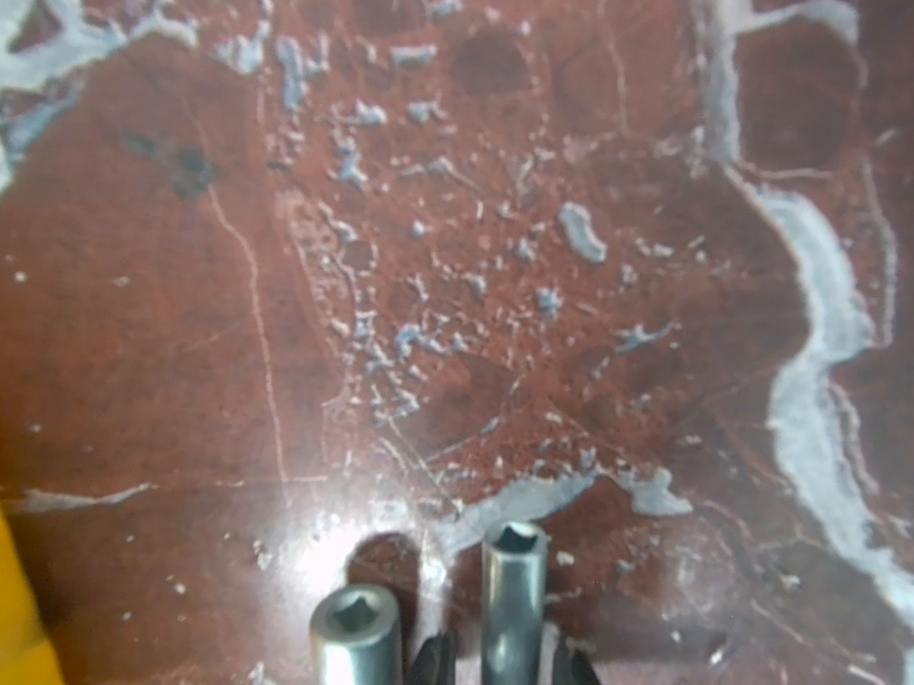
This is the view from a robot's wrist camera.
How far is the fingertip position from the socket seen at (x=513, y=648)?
10 mm
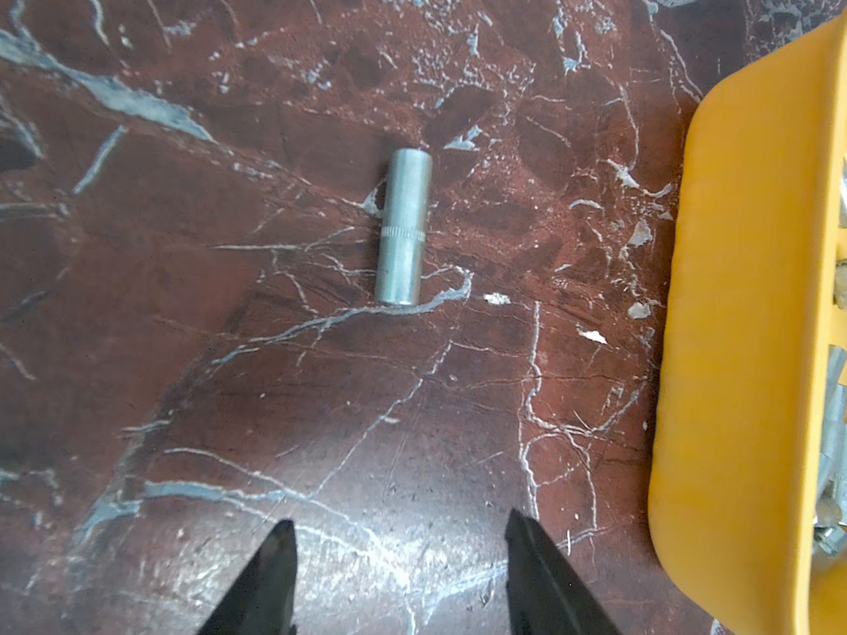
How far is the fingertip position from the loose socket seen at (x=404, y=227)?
83 mm
